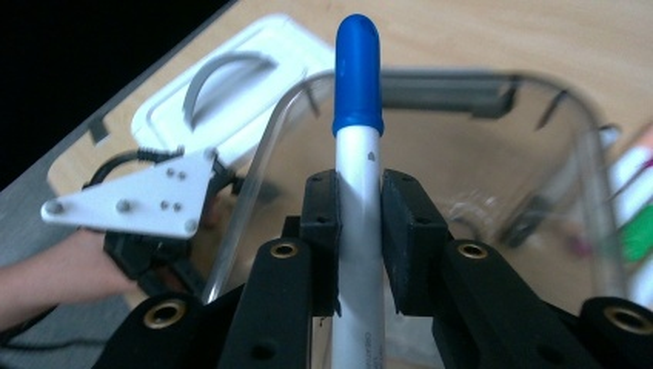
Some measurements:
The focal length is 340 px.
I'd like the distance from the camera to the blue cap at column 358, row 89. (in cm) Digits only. 11.9
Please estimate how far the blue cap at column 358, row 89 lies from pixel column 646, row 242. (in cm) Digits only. 23.8
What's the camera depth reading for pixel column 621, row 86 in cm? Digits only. 29.2
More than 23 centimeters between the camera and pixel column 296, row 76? Yes.
